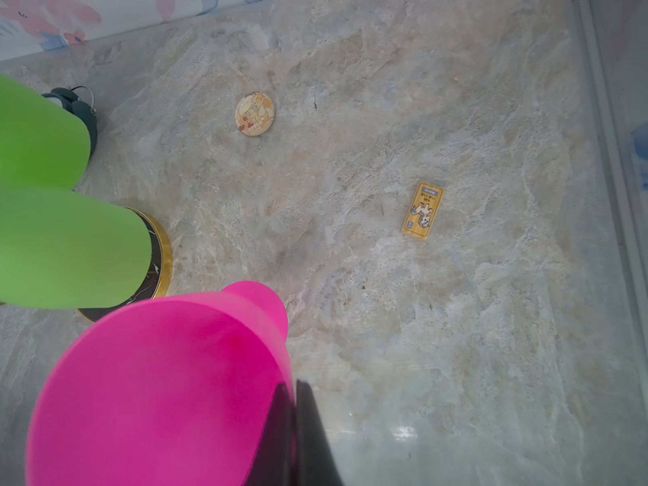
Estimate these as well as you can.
(1) To make the yellow tag seen at <423, 211> bump the round badge seen at <255, 114> by a sideways shove, should the shove go leftward or rightward, as the camera sees it?
Solution: leftward
(2) To guard the yellow tag seen at <423, 211> against a sideways collision with the round badge seen at <255, 114>, on which side of the yellow tag seen at <423, 211> should a bumper go, left or right?
Solution: left
